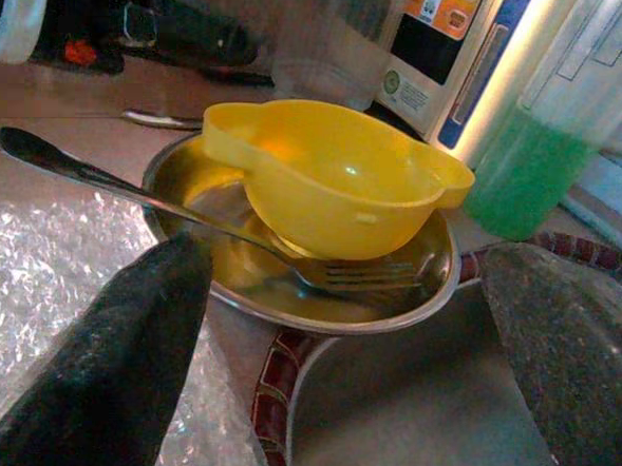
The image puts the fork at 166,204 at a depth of 18.2 centimetres.
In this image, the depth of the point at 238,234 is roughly 20.1 centimetres.
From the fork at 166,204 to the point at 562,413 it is 15.8 centimetres.
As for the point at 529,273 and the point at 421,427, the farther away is the point at 421,427.
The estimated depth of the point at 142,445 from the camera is 6.6 centimetres.
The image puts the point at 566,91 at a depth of 24.9 centimetres.
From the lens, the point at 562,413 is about 7.3 centimetres away.
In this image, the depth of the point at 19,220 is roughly 18.2 centimetres.
